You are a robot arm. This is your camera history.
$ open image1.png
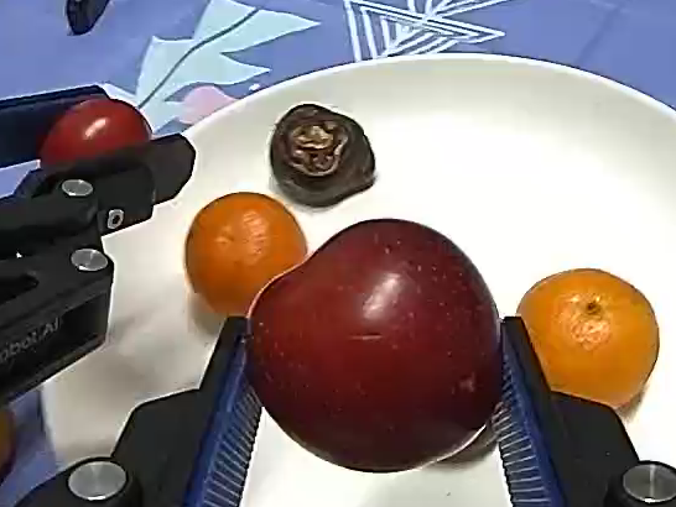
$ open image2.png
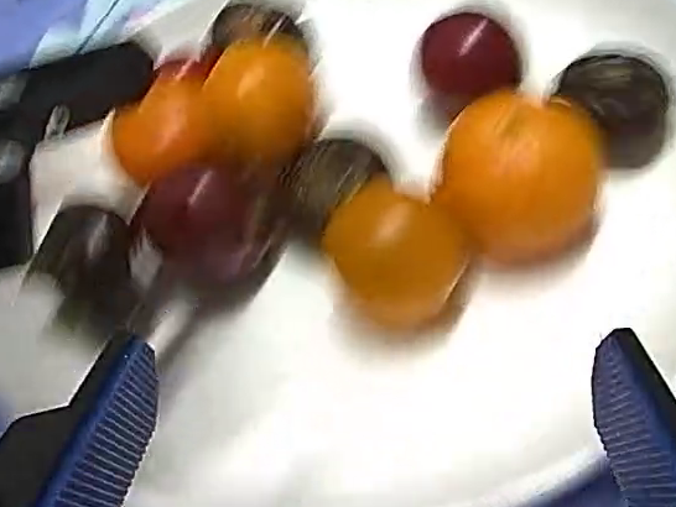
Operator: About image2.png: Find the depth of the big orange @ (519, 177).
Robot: Its depth is about 19.4 cm.
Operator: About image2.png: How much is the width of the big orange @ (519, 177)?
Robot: Close to 4.5 cm.
